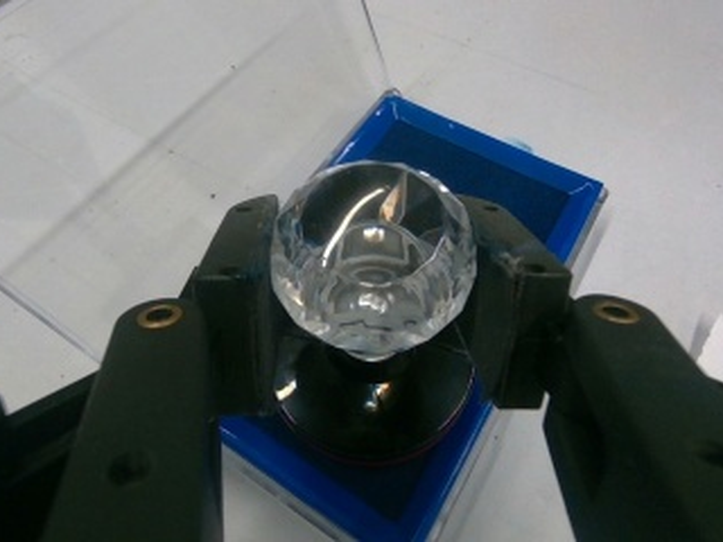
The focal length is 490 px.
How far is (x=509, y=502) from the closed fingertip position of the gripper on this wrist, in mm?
81

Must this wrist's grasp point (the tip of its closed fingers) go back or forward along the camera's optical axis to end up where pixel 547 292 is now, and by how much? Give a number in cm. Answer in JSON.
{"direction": "back", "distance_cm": 3.1}

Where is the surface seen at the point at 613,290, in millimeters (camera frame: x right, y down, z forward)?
(83, 6, 165)

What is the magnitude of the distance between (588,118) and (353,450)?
166 millimetres

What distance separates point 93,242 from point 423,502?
139mm

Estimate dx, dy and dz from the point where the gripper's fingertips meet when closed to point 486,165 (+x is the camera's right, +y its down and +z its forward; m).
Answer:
(0.043, -0.032, 0.064)

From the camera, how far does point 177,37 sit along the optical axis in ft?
0.745

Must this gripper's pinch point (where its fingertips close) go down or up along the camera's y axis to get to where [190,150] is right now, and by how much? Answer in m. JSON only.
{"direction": "up", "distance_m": 0.044}

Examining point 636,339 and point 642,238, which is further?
point 642,238

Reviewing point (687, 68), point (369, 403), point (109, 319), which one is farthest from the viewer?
point (687, 68)

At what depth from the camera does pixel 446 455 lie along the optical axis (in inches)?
4.85

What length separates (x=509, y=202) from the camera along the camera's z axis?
0.538ft

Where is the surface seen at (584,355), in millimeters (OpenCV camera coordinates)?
(31, 12, 70)

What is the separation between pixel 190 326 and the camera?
7.1cm

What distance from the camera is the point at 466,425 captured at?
127 mm

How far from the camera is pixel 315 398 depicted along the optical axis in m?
0.106

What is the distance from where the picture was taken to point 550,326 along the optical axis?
7.9cm

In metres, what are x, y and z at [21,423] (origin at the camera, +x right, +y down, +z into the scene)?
(-0.045, 0.020, 0.062)

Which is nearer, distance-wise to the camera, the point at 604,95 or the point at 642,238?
the point at 642,238

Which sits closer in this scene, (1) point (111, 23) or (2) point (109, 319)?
(2) point (109, 319)

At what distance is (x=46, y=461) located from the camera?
0.197 feet

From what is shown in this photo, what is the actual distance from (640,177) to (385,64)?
0.376 ft

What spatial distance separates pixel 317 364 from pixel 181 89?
159 millimetres

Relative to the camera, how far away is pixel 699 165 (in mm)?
192

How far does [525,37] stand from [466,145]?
0.092 metres

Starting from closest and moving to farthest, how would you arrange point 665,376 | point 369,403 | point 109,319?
1. point 665,376
2. point 369,403
3. point 109,319

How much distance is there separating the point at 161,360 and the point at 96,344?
10.6cm
